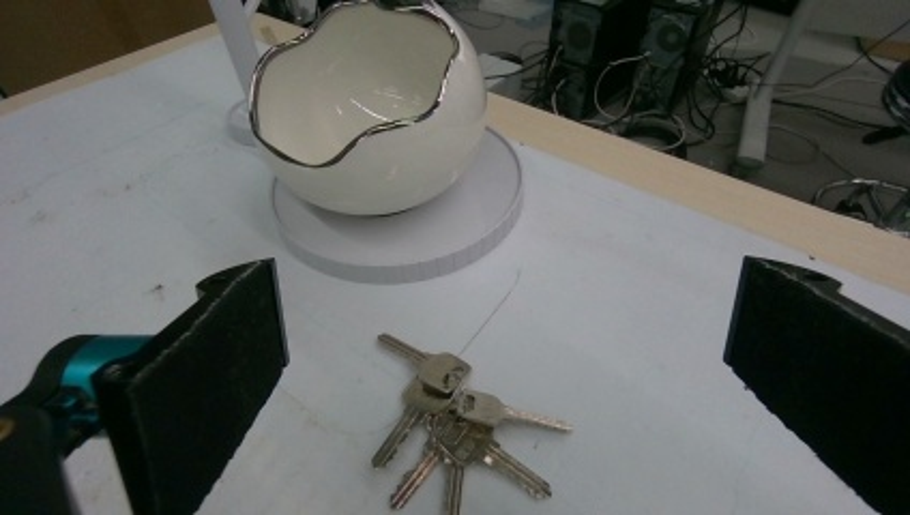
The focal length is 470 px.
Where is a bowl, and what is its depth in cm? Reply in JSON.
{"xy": [365, 108], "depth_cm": 31.2}
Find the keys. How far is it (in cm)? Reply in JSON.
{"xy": [453, 425], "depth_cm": 20.5}
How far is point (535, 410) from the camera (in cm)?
21.4
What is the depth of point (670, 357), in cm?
23.2
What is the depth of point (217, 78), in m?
0.45
